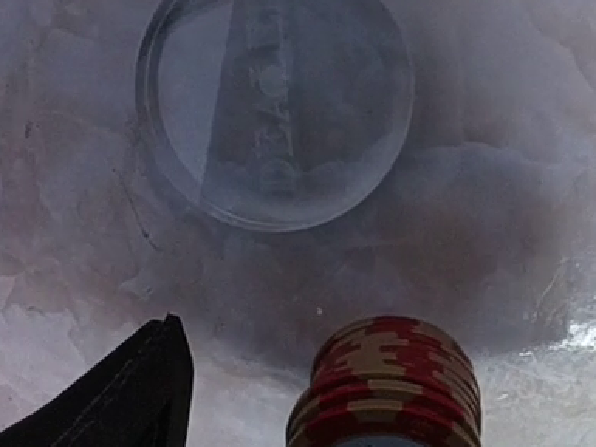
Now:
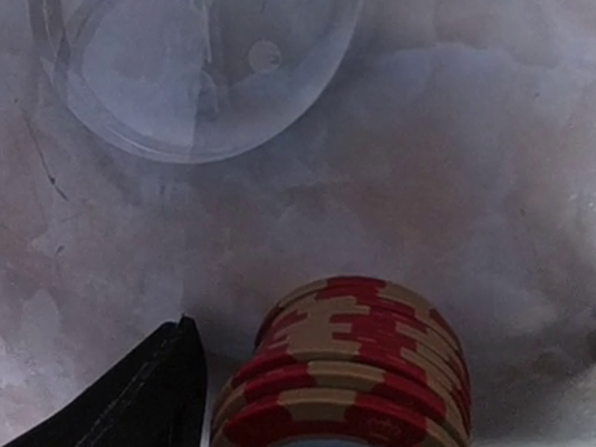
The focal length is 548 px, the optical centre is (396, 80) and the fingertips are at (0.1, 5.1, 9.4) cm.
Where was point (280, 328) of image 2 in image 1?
[340, 355]
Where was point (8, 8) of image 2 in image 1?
[107, 92]
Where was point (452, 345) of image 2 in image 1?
[469, 370]
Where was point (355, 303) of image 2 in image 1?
[397, 337]
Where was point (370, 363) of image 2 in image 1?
[412, 381]
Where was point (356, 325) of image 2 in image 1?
[399, 353]
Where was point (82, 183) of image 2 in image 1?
[173, 239]
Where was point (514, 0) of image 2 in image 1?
[526, 111]
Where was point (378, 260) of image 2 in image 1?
[413, 305]
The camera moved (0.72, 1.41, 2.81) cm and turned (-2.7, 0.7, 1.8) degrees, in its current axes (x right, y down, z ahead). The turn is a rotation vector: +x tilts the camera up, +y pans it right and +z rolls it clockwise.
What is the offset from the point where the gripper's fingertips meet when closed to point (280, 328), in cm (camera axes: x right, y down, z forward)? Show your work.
Match in image 1: (340, 355)
Lens distortion: large, but it has little effect on this depth
With the camera's turn undone = (340, 355) rotated by (2.7, -0.7, -1.8) degrees = (343, 325)
Disparity in x = 343 - 280 = 63 px
Pixels from centre = 343 - 396 = -53 px
Depth = (focal length · move right - pixels from centre · move ahead) / disparity = (548 · 0.72 - (-53) · 2.81) / 63 = (394.56 - (-148.93)) / 63 = 543.49 / 63 = 8.6 cm
Right of the camera ≈ -2.0 cm
Down from the camera ≈ 4.3 cm
From the fingertips = (right, down, depth) - fingertips = (-2.0, 4.3, 8.6) - (0.1, 5.1, 9.4) = (-2.1, -0.8, -0.8) cm
Would closing now pinch that exact spot? maybe
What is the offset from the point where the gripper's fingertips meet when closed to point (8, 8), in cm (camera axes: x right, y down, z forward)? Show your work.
Match in image 1: (107, 92)
Lens distortion: too large to triangulate
Depth by eye ≈ 9.1 cm
Right of the camera ≈ -7.8 cm
Down from the camera ≈ -1.5 cm
From the fingertips = (right, down, depth) - fingertips = (-7.8, -1.5, 9.1) - (0.1, 5.1, 9.4) = (-7.9, -6.6, -0.3) cm
Would closing now pinch that exact spot? no
